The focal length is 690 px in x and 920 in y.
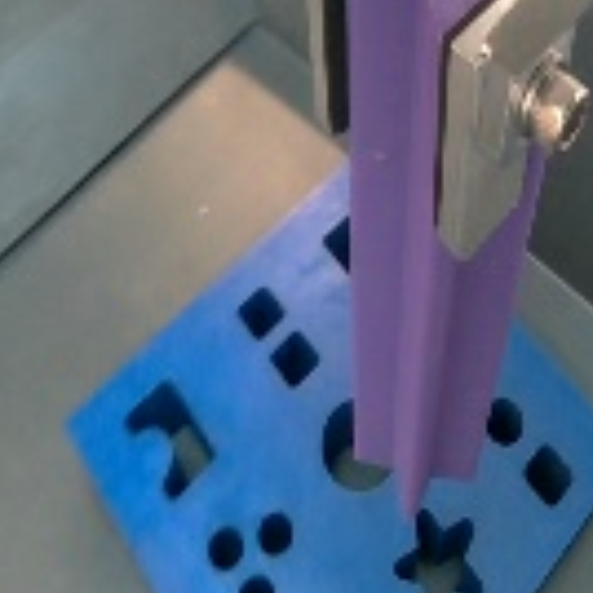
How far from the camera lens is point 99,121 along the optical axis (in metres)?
0.546

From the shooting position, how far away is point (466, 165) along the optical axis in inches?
4.80

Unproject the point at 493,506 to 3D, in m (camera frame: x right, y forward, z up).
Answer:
(0.106, 0.362, -0.085)

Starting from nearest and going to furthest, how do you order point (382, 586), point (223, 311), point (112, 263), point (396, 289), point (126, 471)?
1. point (396, 289)
2. point (382, 586)
3. point (126, 471)
4. point (223, 311)
5. point (112, 263)

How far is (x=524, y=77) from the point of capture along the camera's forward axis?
10.5 centimetres

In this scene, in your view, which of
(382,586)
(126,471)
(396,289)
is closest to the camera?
(396,289)

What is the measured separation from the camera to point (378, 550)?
36.0 cm

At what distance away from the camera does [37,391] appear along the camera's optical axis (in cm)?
47.4

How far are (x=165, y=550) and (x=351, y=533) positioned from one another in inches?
3.81

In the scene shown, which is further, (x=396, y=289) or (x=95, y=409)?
(x=95, y=409)

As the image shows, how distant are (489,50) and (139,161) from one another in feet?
1.534

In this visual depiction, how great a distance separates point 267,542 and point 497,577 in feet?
0.406

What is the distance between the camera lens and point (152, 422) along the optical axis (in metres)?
0.421

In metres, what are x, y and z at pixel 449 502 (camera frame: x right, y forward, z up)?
(0.082, 0.365, -0.083)

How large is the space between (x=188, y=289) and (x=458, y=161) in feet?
1.272

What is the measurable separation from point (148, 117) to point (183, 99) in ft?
0.099

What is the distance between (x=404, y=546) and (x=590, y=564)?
4.83 inches

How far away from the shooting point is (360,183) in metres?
0.158

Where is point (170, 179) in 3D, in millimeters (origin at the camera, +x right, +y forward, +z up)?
(-94, 538, 67)

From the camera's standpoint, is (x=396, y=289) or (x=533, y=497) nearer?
(x=396, y=289)

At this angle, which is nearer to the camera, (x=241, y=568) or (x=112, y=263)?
(x=241, y=568)

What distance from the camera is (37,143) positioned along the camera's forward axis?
1.727ft

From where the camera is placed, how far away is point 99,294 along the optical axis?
1.643 feet
